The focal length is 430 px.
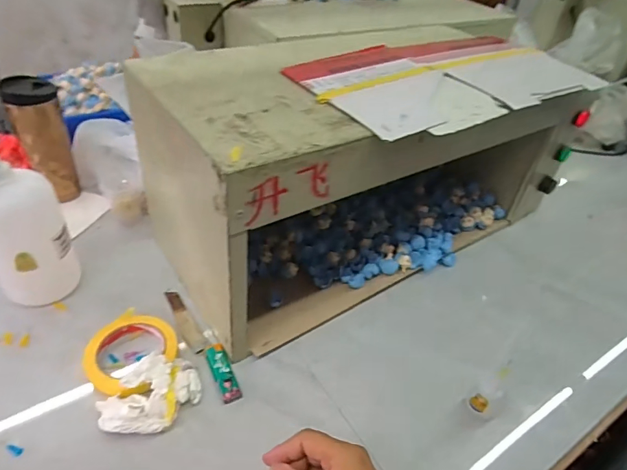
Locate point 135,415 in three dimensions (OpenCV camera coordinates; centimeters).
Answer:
(-19.0, 19.3, 46.3)

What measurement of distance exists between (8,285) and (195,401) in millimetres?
284

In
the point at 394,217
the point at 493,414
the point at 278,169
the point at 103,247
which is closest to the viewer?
the point at 278,169

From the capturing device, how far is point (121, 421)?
457mm

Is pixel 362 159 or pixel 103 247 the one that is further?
pixel 103 247

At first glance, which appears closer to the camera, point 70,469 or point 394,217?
point 70,469

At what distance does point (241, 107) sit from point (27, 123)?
40.3 centimetres

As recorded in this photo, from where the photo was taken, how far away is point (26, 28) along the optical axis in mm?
1776

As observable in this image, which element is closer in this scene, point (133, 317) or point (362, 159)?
point (362, 159)

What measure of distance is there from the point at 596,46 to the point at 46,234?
132.4 centimetres

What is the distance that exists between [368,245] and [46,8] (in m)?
1.860

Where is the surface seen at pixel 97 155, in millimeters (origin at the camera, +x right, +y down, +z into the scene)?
(-370, -136, 745)

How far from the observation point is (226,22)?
2.599 ft

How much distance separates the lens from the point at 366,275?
0.650m

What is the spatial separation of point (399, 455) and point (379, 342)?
0.141m

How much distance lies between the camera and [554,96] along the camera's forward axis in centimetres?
56.1

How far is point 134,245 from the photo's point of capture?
69.1 centimetres

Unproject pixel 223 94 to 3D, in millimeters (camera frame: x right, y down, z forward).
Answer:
(-100, -156, 483)

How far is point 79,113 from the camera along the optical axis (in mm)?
870

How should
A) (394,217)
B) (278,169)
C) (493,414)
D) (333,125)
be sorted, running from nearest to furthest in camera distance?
(278,169) < (333,125) < (493,414) < (394,217)

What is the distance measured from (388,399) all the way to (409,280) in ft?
0.668

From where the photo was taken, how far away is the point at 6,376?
1.707 feet

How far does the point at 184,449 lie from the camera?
18.05 inches
